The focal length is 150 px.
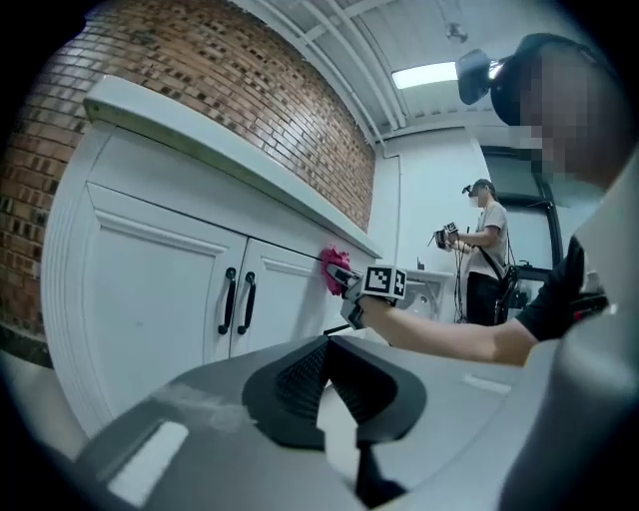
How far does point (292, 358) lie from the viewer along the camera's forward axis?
0.072m

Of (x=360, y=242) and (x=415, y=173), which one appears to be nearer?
(x=360, y=242)

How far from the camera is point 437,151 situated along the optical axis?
1439mm

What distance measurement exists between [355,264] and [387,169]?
190.1 cm

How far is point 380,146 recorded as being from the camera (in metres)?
1.934

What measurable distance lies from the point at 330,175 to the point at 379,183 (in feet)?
3.303

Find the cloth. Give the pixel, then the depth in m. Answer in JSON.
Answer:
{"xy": [330, 283], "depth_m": 0.399}

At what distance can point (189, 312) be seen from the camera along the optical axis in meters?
0.189

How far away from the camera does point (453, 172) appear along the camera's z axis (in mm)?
1301

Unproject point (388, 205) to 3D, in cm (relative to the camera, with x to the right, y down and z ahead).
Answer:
(79.1, -65.1, 170.7)

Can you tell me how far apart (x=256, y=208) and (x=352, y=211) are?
1356 mm

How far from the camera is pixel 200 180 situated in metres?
0.183

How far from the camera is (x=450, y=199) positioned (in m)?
1.301

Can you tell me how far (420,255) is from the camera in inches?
55.14

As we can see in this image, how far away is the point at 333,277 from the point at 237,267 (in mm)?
226

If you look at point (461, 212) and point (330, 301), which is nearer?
point (330, 301)

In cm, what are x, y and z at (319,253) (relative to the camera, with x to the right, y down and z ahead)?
(-1.2, -1.4, 42.0)

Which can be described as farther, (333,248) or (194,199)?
(333,248)
